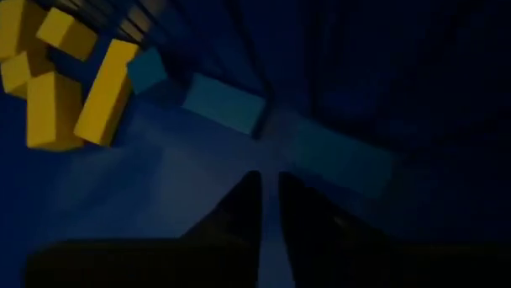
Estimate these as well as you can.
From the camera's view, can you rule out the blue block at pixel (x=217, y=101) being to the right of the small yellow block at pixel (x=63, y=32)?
no
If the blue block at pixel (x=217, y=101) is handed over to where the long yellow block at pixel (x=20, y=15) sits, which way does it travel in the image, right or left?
left
